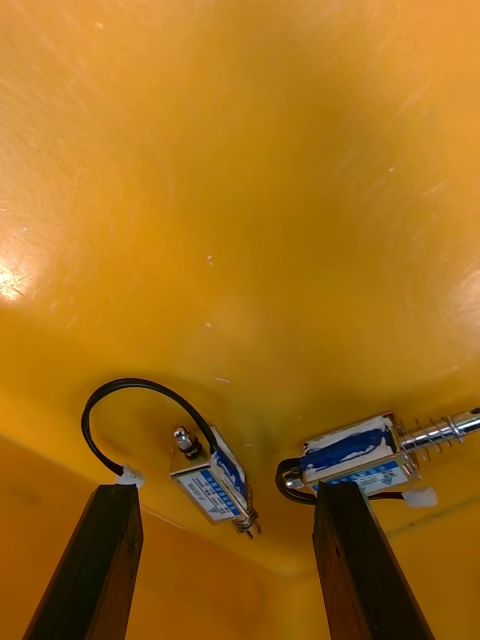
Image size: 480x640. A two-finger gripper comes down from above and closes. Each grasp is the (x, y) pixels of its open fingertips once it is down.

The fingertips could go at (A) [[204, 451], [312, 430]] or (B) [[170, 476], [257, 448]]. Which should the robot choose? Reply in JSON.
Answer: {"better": "B", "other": "finger_hits_object"}

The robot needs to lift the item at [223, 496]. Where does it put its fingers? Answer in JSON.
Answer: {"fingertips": [[170, 484], [274, 460]]}

